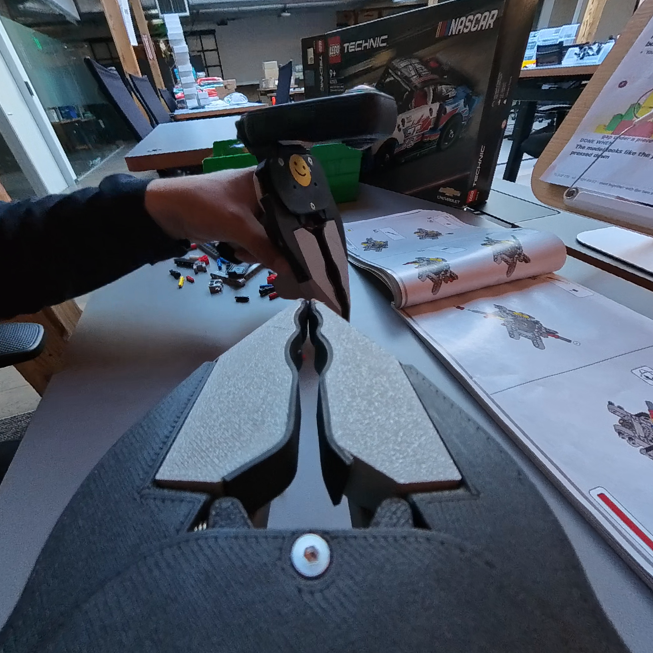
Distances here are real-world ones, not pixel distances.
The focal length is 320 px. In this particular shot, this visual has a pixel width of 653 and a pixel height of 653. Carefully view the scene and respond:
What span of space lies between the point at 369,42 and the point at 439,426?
2.420 ft

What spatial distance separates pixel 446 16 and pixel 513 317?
459mm

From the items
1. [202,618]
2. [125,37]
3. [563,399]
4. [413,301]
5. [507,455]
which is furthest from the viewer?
[125,37]

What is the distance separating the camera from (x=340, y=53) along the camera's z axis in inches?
25.47

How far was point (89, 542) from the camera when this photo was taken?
0.169ft

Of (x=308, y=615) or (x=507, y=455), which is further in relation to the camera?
(x=507, y=455)

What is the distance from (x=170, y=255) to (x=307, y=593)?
0.32m

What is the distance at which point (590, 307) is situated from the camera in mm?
319

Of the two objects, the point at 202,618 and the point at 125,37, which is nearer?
the point at 202,618

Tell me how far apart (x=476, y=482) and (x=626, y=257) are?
1.545 ft

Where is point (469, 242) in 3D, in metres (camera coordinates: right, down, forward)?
(0.164, -0.097, 0.386)

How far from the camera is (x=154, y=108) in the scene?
2.49 m

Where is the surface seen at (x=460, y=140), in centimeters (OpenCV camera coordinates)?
(20.8, -29.2, 52.6)

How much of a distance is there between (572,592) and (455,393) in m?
0.21

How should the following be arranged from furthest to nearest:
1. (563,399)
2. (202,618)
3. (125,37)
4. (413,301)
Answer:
1. (125,37)
2. (413,301)
3. (563,399)
4. (202,618)

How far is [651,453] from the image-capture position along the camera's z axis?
7.91 inches

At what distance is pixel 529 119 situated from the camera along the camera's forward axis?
83.98 inches

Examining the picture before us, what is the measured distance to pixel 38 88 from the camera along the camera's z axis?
4.27 m

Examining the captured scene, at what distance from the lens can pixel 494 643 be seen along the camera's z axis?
42 mm

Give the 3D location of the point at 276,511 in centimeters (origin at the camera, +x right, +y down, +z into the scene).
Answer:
(-2.9, 10.7, 18.3)

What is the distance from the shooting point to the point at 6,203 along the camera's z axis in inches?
10.52

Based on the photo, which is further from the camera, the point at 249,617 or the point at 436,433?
the point at 436,433

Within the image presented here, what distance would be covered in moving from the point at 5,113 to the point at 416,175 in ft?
15.95
